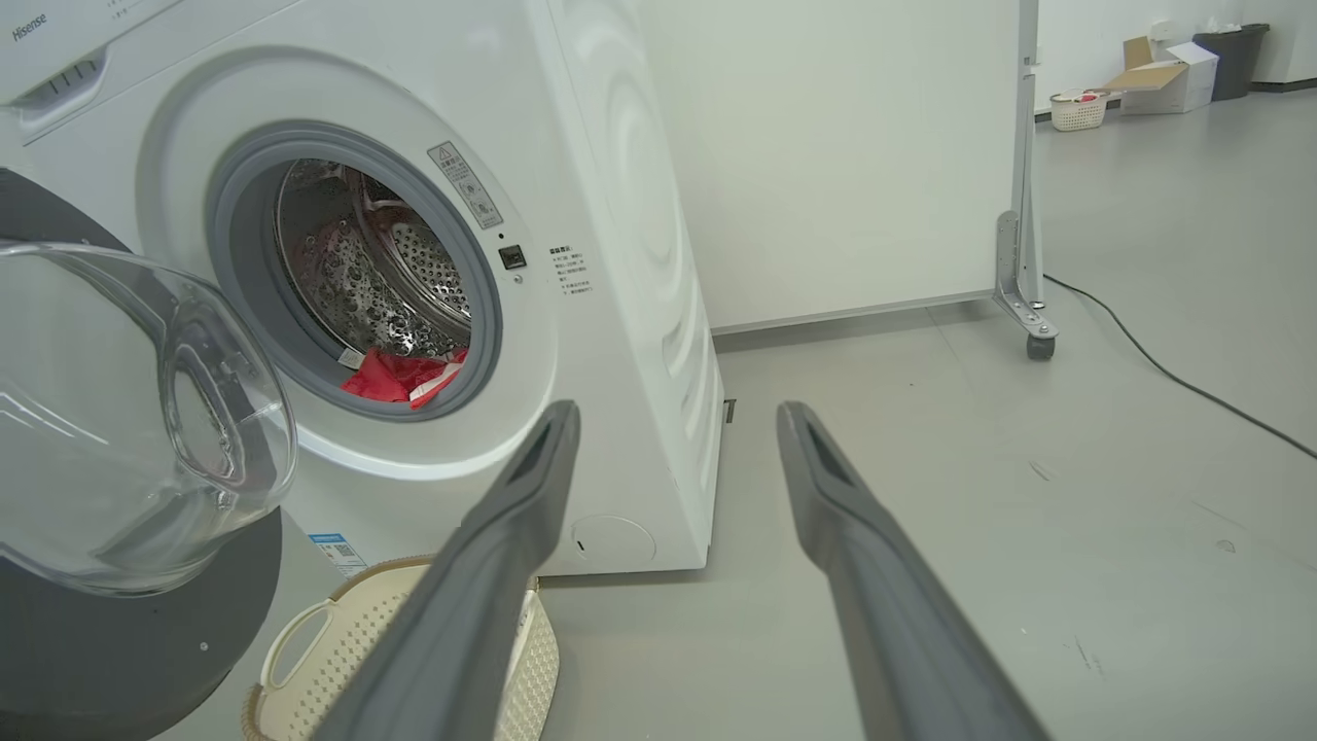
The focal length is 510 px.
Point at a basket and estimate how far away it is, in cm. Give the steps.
Pixel: (1076, 114)
Opposite edges: (1052, 111), (1105, 107)
Span in pixels = sqrt((1105 - 1052)**2 + (111 - 107)**2) = 53 px
Actual span ~ 19.2 cm
Distance from the camera = focal length * actual span / span in pixels = 510 * 19.2 / 53 = 184.8 cm
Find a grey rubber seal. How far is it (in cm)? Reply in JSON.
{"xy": [304, 351], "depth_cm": 57.0}
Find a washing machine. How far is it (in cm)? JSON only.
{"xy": [386, 161], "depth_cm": 41.0}
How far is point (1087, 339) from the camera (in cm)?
79.4
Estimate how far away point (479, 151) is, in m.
0.390
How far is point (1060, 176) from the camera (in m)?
1.459
